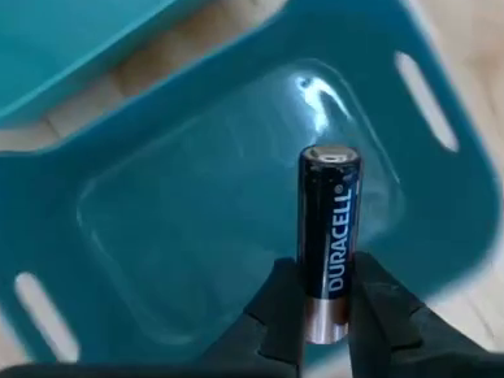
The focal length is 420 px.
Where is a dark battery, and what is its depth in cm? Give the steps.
Position in the image: (327, 235)
Edges: (329, 146), (329, 343)
Size in pixels = 343 - 146 = 197 px
Physical size ≈ 4.5 cm
Depth = focal length × physical size / size in pixels = 420 × 4.5 / 197 = 9.6 cm
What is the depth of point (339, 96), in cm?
24.0
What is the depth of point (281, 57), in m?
0.224
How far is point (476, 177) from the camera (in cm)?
17.7
